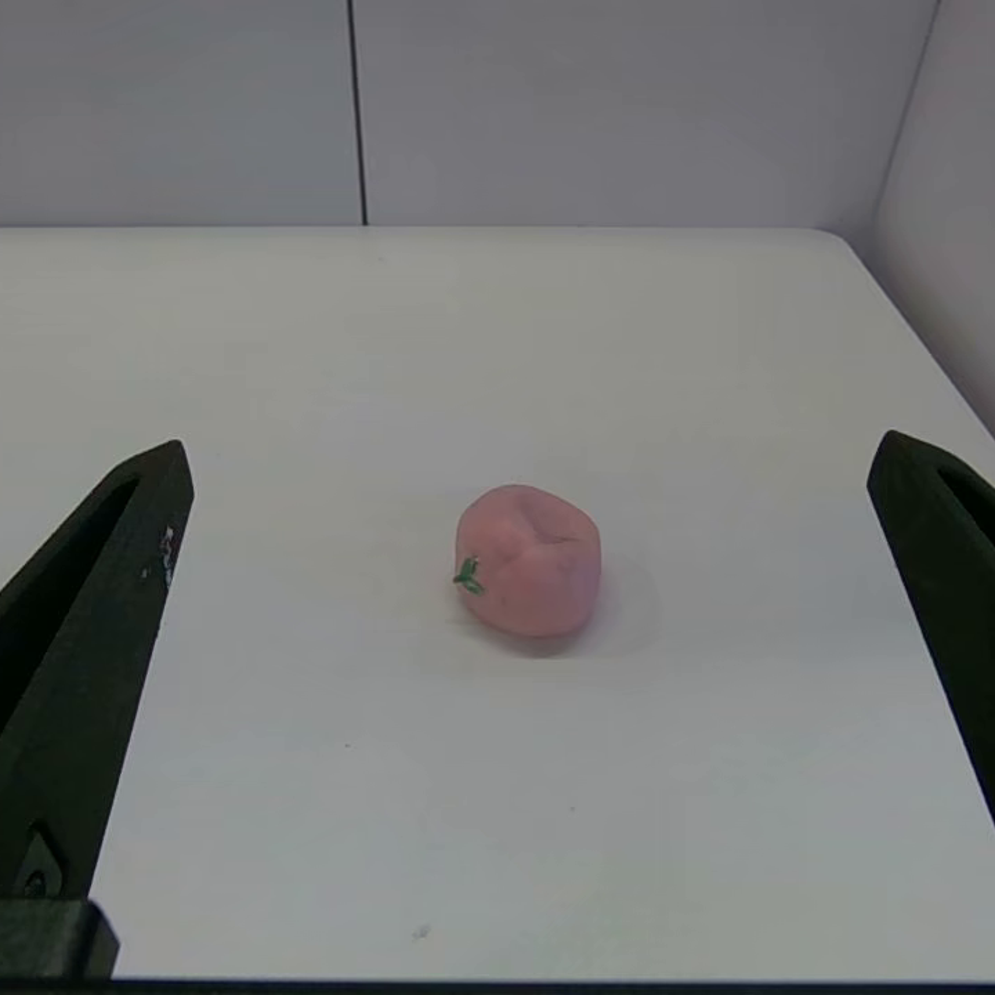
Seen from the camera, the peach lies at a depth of 30.8 centimeters.
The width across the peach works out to 5.3 centimeters.
